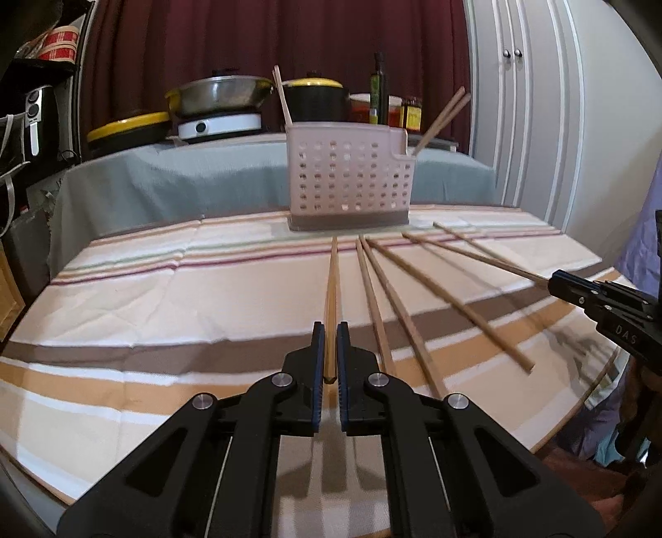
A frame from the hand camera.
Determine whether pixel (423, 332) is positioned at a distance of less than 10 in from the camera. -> Yes.
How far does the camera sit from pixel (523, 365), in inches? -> Roughly 5.7 in.
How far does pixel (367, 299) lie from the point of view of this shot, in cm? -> That's 21.9 cm.
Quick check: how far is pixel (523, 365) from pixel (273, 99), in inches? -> My estimate is 35.8 in.
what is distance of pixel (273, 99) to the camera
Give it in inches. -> It's 27.6 in away.
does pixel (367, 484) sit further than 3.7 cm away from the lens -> Yes.
